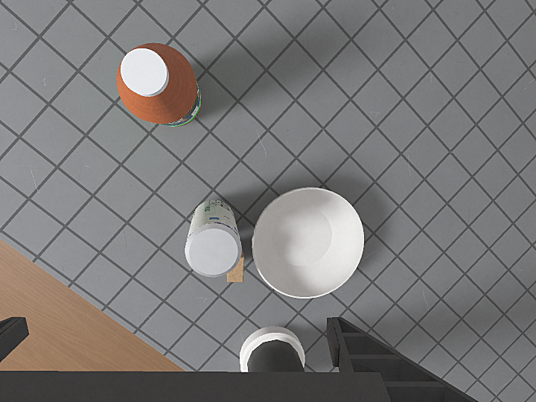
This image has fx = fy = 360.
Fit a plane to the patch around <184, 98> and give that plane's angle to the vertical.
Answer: approx. 26 deg
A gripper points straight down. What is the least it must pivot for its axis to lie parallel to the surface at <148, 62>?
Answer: approx. 90 deg
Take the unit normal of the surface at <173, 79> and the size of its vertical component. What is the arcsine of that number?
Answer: approx. 26 deg
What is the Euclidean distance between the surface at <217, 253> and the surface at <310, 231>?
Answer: approx. 7.1 in
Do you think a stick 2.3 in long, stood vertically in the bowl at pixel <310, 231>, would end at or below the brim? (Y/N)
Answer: N
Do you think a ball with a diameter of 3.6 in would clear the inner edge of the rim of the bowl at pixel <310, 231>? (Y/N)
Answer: Y
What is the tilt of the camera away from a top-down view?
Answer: approx. 13 deg
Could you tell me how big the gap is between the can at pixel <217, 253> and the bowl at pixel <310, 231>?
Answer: approx. 0.9 in
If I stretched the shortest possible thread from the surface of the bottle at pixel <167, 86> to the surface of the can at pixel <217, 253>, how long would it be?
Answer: approx. 3.8 in
